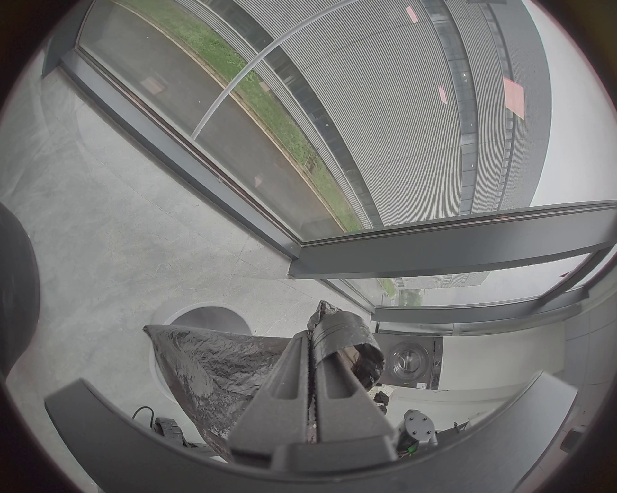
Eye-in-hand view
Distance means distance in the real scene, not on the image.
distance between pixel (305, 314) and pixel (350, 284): 20in.
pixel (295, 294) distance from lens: 31in.
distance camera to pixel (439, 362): 50in.
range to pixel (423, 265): 18in.
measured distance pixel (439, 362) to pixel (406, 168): 81in.
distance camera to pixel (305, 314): 33in.
